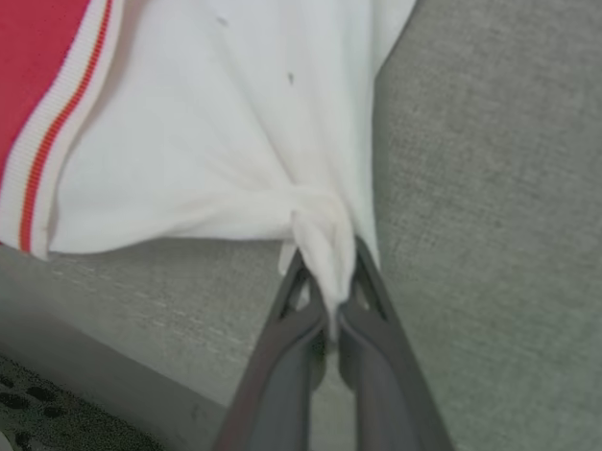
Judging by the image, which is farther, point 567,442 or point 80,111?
point 80,111

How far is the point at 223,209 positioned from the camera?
5.40 inches

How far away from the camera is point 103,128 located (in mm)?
148

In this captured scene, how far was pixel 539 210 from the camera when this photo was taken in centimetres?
12.7

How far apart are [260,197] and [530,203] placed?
0.08 m

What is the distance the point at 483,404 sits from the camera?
5.18 inches

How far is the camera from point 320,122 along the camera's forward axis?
0.12 meters

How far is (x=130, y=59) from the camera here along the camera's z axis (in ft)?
0.48

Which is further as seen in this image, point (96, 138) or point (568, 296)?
point (96, 138)

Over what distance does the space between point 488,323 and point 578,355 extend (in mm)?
26

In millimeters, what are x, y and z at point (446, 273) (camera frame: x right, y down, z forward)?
(42, 14, 132)

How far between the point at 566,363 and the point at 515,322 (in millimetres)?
18

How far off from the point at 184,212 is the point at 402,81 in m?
0.07

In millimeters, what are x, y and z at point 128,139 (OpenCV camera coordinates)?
(-53, -27, 147)

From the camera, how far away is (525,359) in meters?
0.13

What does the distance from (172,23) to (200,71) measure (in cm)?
1.8

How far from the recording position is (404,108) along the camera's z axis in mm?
133

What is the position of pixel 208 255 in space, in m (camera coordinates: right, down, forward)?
(-0.029, 0.010, 0.150)

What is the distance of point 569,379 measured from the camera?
0.417 feet

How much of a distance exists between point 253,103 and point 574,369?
11.8 cm
